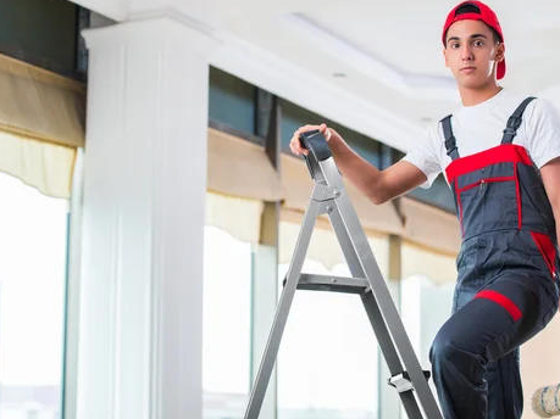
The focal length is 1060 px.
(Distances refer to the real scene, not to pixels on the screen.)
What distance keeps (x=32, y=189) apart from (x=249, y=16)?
4.04 ft

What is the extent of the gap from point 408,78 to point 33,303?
288 cm

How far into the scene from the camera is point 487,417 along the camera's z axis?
87.2 inches

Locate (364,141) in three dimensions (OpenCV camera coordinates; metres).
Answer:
(0.56, -0.45, 7.06)

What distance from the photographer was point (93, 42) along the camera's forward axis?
455cm

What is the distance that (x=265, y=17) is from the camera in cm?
488

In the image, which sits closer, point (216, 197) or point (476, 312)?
point (476, 312)

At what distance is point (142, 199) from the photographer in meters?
4.38

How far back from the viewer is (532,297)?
7.02 feet

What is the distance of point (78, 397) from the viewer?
4.46 m

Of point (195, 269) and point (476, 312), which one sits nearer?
point (476, 312)

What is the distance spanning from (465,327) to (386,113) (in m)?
4.70

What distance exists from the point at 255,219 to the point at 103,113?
142 cm

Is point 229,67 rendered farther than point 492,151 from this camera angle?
Yes

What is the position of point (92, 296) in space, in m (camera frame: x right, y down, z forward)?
(-0.79, 0.37, 4.45)

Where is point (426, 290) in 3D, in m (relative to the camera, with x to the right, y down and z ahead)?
(1.10, 0.61, 7.96)

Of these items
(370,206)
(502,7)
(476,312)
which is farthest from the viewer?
(370,206)

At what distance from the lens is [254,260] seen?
5761 millimetres

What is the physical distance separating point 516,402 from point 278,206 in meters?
3.66

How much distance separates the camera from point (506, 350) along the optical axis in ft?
6.92

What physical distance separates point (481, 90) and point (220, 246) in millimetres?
3274

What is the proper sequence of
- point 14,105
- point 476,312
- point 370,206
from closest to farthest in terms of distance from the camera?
point 476,312 → point 14,105 → point 370,206

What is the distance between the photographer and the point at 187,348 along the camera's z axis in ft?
14.6
